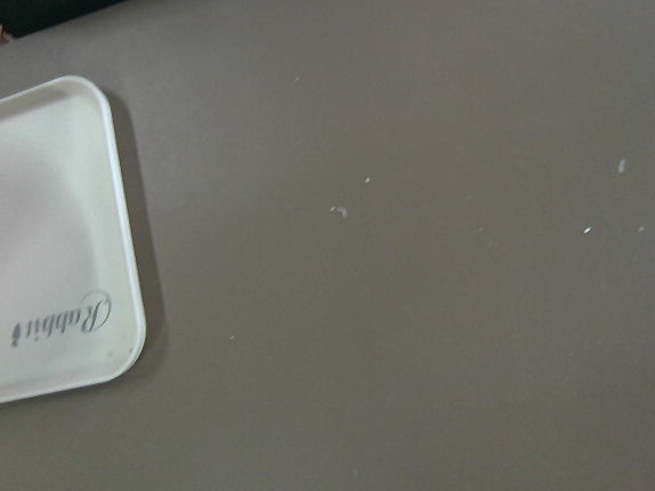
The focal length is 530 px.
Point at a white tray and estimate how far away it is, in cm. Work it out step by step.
Pixel: (72, 314)
Edge pixels: (72, 77), (72, 387)
Span in pixels = 387 - 77 = 310 px
True span ~ 21.9 cm
Depth = focal length * true span / span in pixels = 530 * 21.9 / 310 = 37.4 cm
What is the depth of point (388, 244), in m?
0.326
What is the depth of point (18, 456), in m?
0.373
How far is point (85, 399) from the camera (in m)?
0.364
